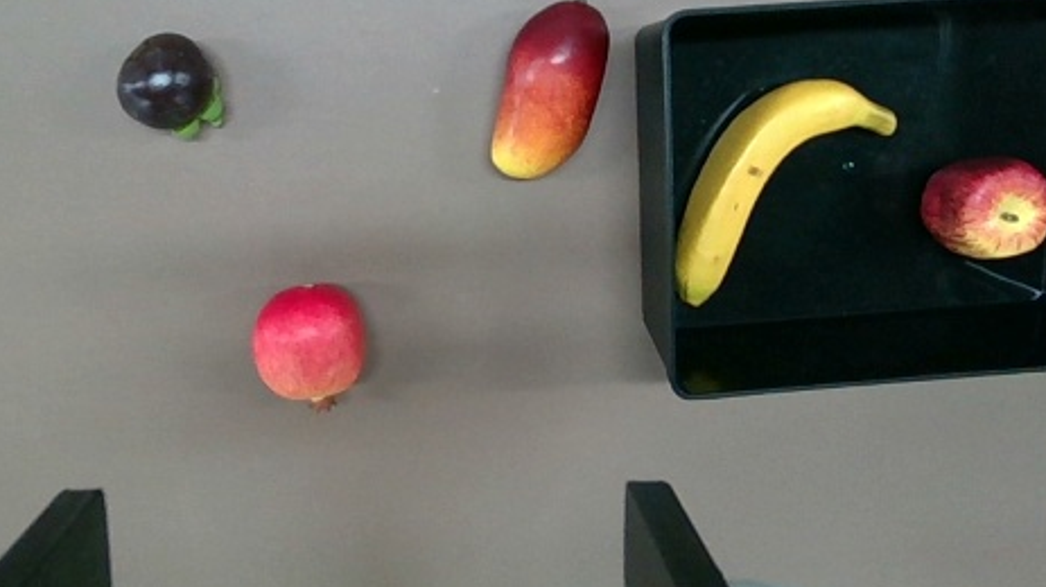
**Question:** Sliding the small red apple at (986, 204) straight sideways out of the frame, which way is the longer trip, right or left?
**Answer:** left

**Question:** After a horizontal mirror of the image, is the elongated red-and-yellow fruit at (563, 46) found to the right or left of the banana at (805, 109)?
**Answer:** right

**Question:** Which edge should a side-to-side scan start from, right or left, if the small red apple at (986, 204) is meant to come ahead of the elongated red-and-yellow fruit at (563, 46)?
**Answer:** right

